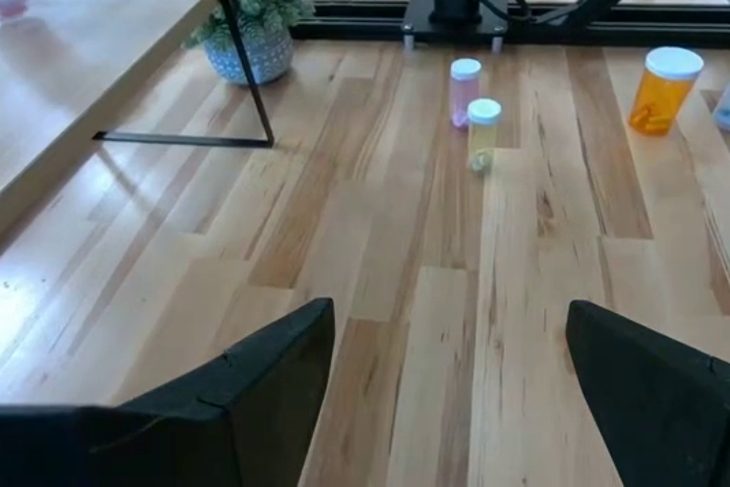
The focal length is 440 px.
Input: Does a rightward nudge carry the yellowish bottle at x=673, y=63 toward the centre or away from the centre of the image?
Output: Away from the centre
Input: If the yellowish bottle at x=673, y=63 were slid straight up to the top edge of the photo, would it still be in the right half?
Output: Yes
